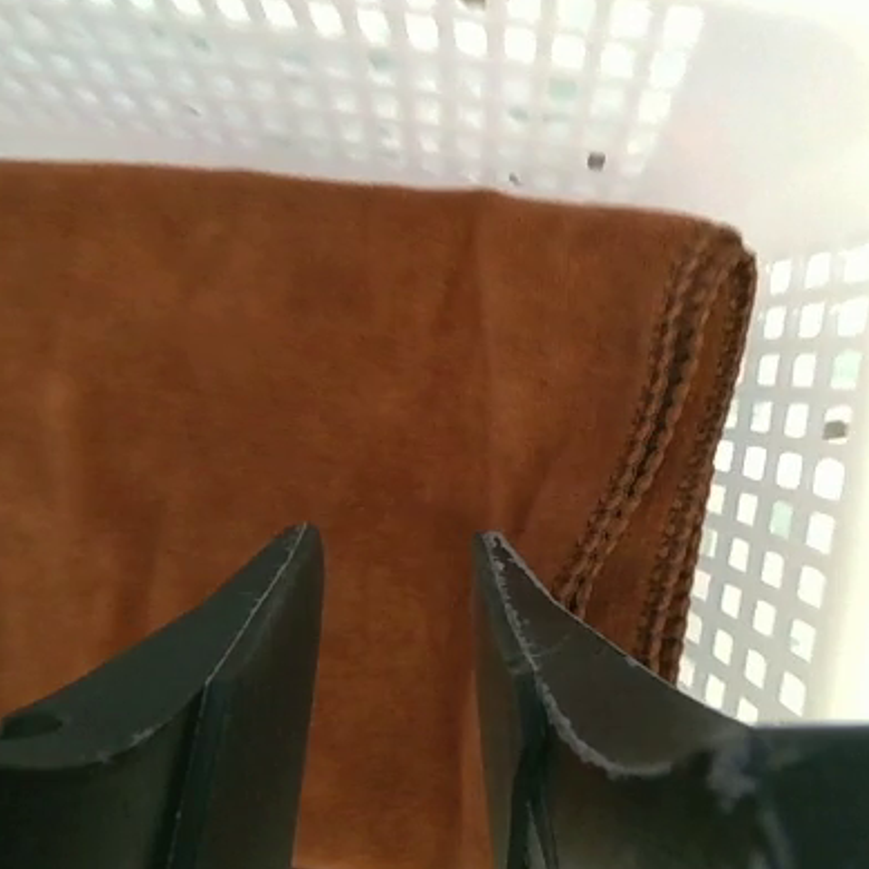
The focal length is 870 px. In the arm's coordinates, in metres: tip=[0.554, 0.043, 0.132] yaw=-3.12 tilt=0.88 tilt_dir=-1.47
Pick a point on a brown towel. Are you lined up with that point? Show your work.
Brown towel: pixel (27, 396)
Where the gripper would land if it went straight down: (429, 513)
Offset right in the image ~ -0.100 m
Offset up in the image ~ 0.028 m
Image right, in the arm's axes = (cos(yaw), sin(yaw)) = (cos(-3.12), sin(-3.12)) = (-1.000, -0.022)
Image up, in the arm's axes = (-sin(yaw), cos(yaw)) = (0.022, -1.000)
Move = offset right * image right + offset up * image up = -0.100 * (-1.000, -0.022) + 0.028 * (0.022, -1.000) = (0.101, -0.026) m
New position = tip + move = (0.554, 0.043) + (0.101, -0.026) = (0.655, 0.017) m
Length of the move = sqrt(0.101**2 + (-0.026)**2) = 0.104 m
Lined up (within 0.02 m)? 0.104 >= 0.02, so no
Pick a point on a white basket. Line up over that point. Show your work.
White basket: pixel (622, 27)
Where the gripper would land if it went straight down: (429, 513)
Offset right in the image ~ 0.042 m
Offset up in the image ~ 0.098 m
Image right, in the arm's axes = (cos(yaw), sin(yaw)) = (cos(-3.12), sin(-3.12)) = (-1.000, -0.022)
Image up, in the arm's axes = (-sin(yaw), cos(yaw)) = (0.022, -1.000)
Move = offset right * image right + offset up * image up = 0.042 * (-1.000, -0.022) + 0.098 * (0.022, -1.000) = (-0.040, -0.099) m
New position = tip + move = (0.554, 0.043) + (-0.040, -0.099) = (0.514, -0.056) m
Length of the move = sqrt((-0.040)**2 + (-0.099)**2) = 0.107 m
Lined up already (within 0.02 m)? 0.107 >= 0.02, so no
